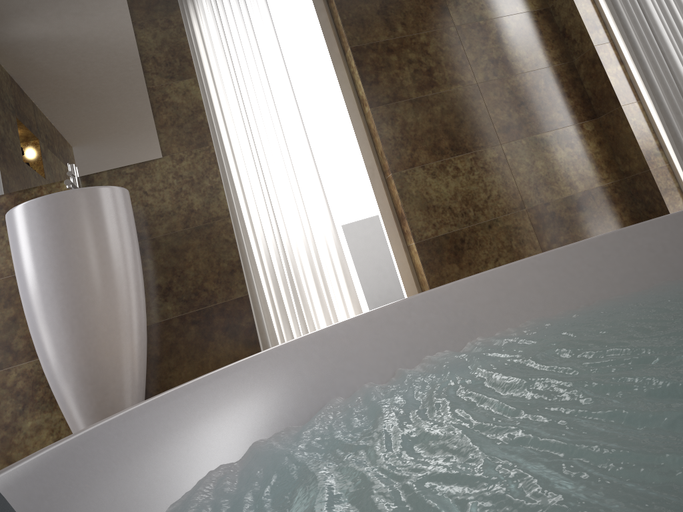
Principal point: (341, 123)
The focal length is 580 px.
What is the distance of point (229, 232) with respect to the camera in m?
2.65

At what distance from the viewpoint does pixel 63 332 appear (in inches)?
79.8

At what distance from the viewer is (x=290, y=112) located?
2.88 metres

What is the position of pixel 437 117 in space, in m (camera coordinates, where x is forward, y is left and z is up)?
(3.04, -0.50, 0.03)

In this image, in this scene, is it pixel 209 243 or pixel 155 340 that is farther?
pixel 209 243

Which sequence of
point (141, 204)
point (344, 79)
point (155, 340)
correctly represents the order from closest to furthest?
point (155, 340) → point (141, 204) → point (344, 79)

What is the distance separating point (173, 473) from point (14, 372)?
1931mm

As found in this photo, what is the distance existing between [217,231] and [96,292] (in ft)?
2.13

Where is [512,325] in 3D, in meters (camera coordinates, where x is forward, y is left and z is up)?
(1.31, -0.39, -0.46)

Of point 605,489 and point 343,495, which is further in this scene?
point 343,495

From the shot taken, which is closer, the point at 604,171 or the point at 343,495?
the point at 343,495

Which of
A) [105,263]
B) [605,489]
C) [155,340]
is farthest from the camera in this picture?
[155,340]

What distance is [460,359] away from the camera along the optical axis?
112 centimetres

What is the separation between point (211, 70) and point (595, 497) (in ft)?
8.54

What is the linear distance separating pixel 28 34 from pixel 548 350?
2685 mm

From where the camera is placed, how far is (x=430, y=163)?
2.95 m

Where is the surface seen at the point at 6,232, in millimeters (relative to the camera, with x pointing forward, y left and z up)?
(2465, 1433, -466)

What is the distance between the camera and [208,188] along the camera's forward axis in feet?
8.82

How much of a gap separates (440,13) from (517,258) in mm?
1383

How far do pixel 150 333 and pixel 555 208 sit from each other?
206cm

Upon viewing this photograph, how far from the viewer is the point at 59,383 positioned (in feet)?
6.66

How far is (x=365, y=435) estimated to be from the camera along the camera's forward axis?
0.79 meters

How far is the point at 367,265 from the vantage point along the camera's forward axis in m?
5.30
